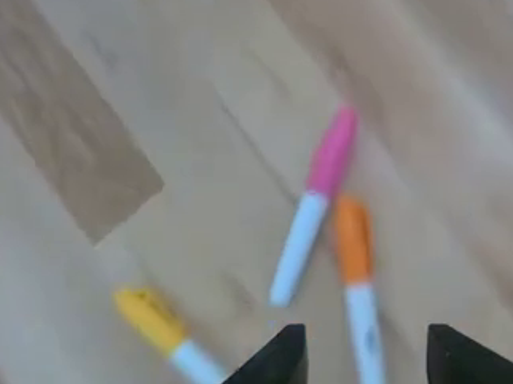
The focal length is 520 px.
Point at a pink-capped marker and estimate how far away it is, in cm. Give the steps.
Pixel: (332, 160)
Edge pixels: (282, 306), (348, 107)
Size in the image = √((348 − 282)² + (306 − 107)²) = 210 px
Real size ≈ 9.0 cm
Depth = focal length × real size / size in the image = 520 × 9.0 / 210 = 22.3 cm
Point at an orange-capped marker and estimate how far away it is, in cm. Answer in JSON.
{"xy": [352, 228], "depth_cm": 21.9}
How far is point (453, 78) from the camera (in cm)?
22.3
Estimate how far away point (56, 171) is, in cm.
24.8
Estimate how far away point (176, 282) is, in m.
0.238
